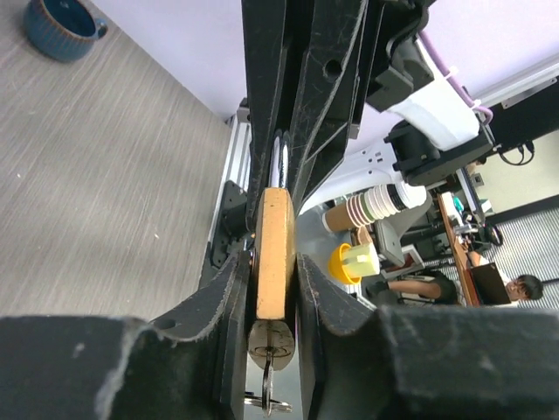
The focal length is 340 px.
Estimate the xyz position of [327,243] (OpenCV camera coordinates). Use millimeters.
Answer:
(137, 91, 988)

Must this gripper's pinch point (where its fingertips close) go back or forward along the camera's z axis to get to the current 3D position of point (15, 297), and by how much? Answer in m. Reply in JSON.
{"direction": "forward", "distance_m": 0.215}

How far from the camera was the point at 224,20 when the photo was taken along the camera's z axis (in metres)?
0.661

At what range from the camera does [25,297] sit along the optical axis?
1.220ft

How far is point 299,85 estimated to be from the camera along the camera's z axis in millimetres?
157

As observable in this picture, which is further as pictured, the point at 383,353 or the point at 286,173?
the point at 286,173

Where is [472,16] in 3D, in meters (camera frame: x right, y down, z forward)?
(0.362, -0.369, 0.640)

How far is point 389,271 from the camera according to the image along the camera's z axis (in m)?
3.723

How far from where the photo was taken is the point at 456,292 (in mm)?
3162

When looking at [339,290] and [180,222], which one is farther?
[180,222]

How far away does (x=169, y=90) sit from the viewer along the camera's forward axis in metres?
0.686

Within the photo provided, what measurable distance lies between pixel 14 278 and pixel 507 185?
4940 mm

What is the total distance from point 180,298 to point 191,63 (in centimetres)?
49.2

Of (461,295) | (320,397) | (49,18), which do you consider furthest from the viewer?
(461,295)

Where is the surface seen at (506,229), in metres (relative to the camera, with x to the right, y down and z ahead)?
(2.681, 0.211, 4.030)

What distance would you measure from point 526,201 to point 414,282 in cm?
190.5

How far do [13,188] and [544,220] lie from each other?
15.624ft

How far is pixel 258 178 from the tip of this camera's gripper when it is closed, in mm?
38

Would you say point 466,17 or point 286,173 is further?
point 466,17

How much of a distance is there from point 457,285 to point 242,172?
3.077 metres

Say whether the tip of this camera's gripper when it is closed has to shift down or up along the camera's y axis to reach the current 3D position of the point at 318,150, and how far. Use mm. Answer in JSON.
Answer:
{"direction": "up", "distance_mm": 50}

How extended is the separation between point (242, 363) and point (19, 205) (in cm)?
41.9

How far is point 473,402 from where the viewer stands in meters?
0.030

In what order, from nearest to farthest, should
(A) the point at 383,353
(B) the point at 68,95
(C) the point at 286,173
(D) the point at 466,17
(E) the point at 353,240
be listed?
(A) the point at 383,353 < (C) the point at 286,173 < (B) the point at 68,95 < (D) the point at 466,17 < (E) the point at 353,240

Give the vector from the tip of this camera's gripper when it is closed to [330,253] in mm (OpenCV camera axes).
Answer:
(147, 100, 831)

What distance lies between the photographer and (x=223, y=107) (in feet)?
2.722

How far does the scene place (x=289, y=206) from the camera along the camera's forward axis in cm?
13.0
